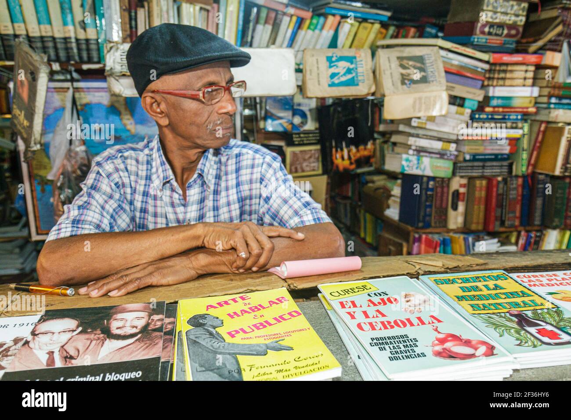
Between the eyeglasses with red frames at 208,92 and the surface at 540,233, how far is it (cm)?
roughly 123 cm
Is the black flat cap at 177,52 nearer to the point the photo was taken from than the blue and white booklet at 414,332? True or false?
false
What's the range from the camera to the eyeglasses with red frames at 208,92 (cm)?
roughly 82 cm
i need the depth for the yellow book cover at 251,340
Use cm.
roughly 48 cm
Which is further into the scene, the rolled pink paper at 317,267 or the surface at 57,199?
the surface at 57,199
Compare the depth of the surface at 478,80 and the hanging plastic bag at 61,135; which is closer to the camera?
the hanging plastic bag at 61,135
